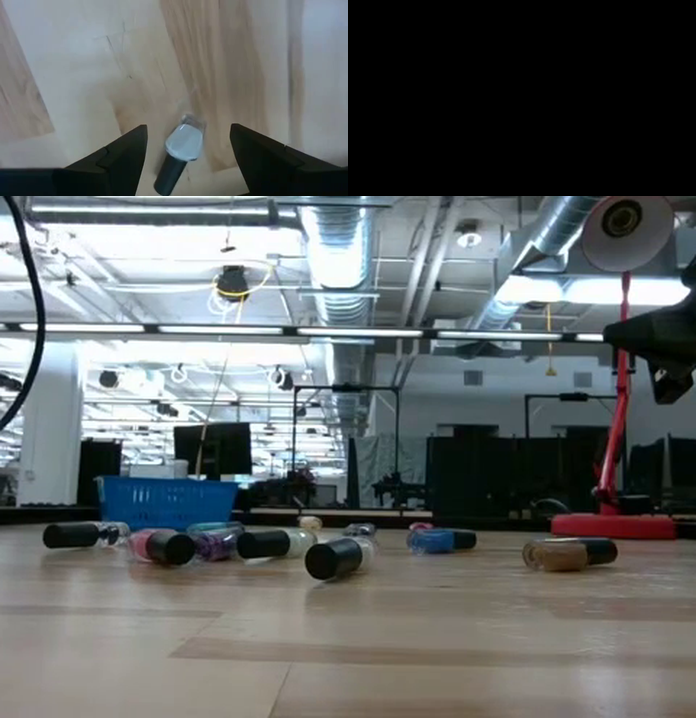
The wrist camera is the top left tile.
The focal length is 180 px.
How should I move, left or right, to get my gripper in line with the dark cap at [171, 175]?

Left

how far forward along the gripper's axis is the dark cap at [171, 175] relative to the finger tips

Approximately 1.1 cm

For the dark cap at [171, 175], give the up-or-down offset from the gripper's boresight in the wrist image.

4.6 cm down

